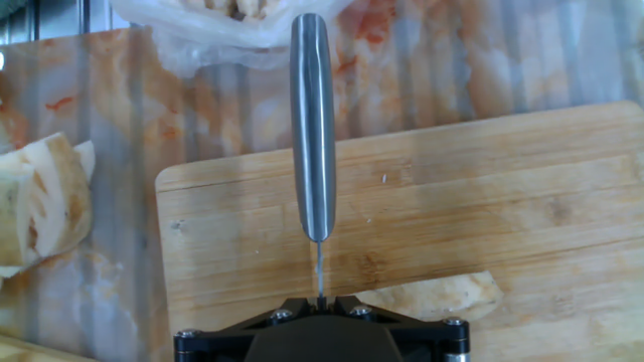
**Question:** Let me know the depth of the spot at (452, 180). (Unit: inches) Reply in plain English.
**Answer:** Looks like 12.2in.

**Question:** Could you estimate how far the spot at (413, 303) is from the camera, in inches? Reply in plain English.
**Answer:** Roughly 10.7in.

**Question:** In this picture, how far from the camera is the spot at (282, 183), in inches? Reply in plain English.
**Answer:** It's roughly 12.4in from the lens.

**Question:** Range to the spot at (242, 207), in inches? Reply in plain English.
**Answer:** Depth: 12.3in.

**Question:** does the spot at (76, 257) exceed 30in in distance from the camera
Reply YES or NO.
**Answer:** NO

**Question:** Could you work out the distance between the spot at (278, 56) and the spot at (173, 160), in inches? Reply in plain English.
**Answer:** About 4.3in.

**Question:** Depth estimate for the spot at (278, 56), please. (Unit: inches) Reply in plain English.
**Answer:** It's 13.1in away.

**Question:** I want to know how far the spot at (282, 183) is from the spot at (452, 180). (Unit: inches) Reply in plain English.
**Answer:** About 4.6in.

